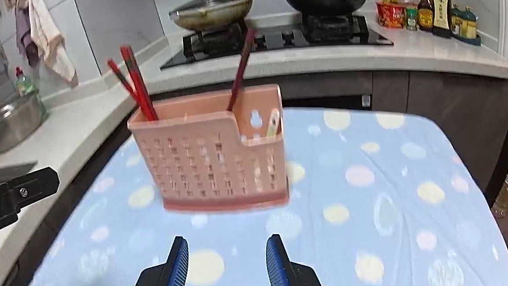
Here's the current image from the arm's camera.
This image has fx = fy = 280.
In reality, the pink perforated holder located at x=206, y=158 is 17.6 centimeters wide.
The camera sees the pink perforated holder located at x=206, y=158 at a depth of 33.0 centimeters.
